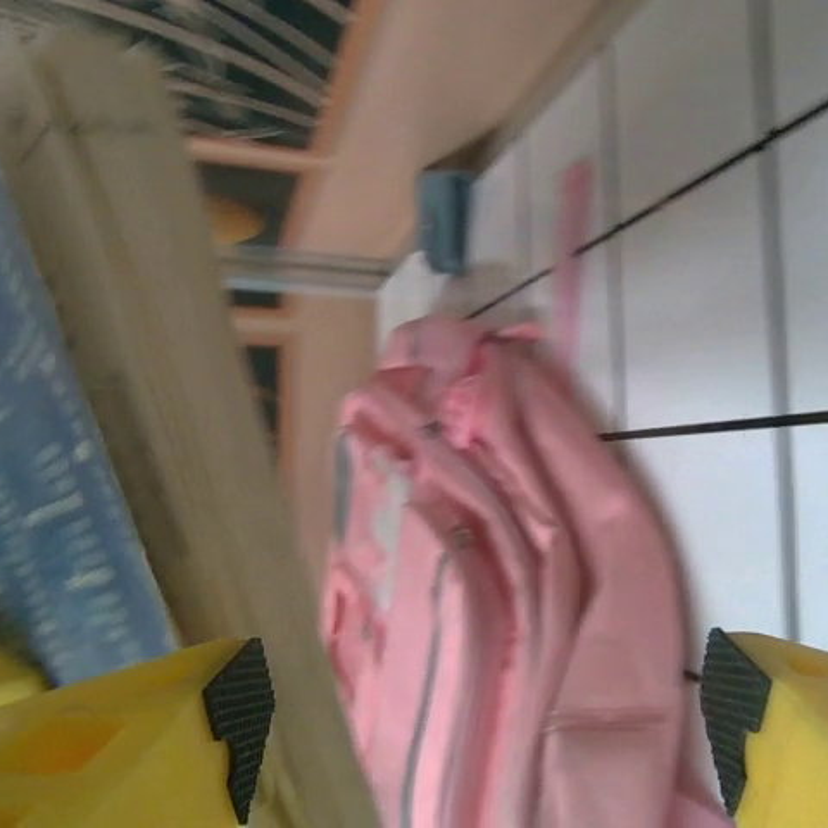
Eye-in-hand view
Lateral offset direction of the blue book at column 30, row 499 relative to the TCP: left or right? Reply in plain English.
In the photo, the blue book at column 30, row 499 is found to the left of the gripper.
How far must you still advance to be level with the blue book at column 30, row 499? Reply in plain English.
Projected onto the approach axis, the distance from the fingertips to the blue book at column 30, row 499 comes to 1.6 in.
